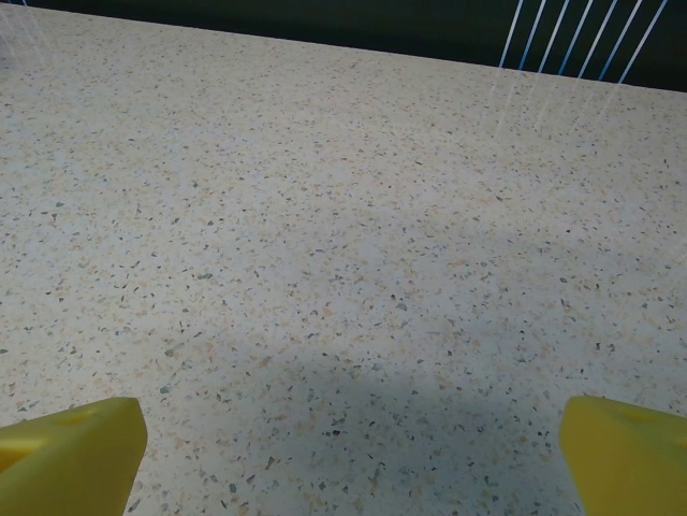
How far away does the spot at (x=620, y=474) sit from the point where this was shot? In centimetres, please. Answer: 7.4 centimetres
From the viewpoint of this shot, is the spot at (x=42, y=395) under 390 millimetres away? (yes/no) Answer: yes
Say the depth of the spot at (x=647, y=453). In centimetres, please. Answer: 6.8 centimetres
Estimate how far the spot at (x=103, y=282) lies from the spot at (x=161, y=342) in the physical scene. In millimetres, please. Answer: 51 millimetres
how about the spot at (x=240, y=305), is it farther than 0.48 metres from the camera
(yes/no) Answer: no
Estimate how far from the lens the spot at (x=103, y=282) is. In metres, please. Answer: 0.212 metres
